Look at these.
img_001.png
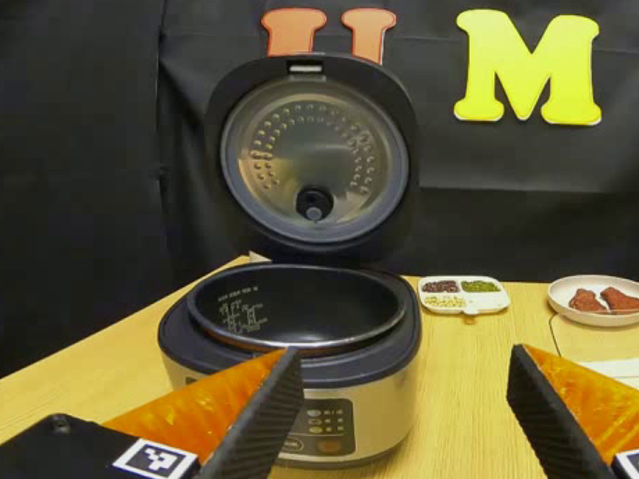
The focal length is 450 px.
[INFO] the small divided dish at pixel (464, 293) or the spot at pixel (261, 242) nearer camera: The spot at pixel (261, 242)
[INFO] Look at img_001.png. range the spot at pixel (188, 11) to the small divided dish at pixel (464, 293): 0.98 m
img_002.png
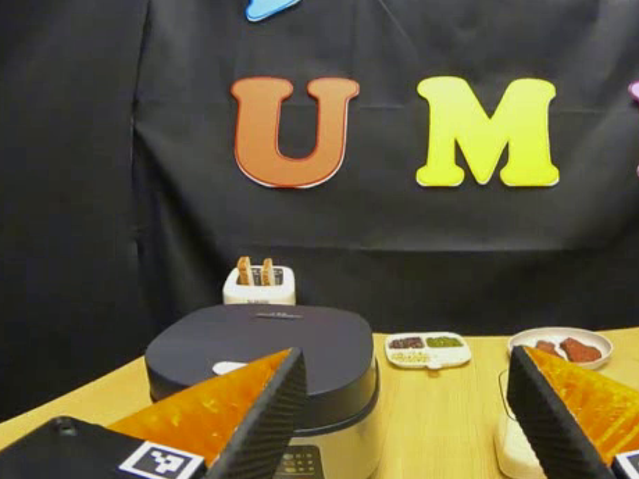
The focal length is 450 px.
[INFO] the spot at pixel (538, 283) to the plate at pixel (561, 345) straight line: 0.27 m
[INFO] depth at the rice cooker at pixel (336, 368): 0.37 m
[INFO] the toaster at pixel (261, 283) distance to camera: 0.80 m
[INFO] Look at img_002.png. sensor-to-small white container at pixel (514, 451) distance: 0.41 m
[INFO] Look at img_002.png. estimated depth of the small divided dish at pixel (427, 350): 0.81 m
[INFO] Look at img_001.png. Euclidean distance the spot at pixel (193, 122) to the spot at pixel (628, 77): 1.06 m
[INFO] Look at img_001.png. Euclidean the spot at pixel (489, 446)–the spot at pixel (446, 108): 0.80 m
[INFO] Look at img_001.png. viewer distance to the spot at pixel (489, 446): 0.37 m
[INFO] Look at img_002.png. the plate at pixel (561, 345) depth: 0.75 m
